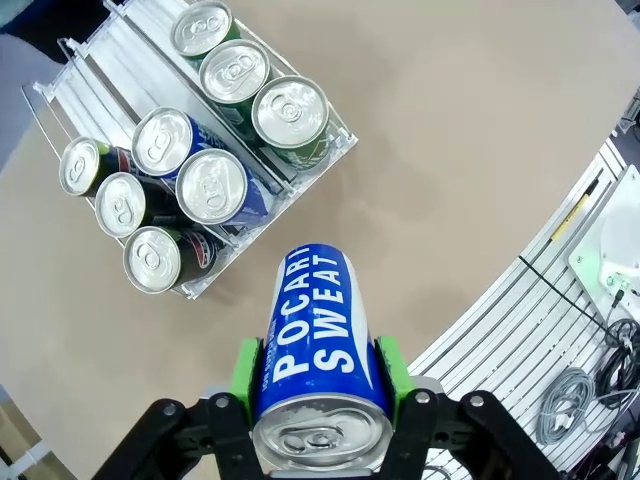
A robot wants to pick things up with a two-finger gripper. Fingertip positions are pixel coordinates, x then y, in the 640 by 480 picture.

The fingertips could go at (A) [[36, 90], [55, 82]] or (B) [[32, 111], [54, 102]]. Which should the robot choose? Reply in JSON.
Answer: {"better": "A", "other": "misses"}

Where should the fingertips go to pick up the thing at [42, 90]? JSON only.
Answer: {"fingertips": [[34, 95], [56, 86]]}

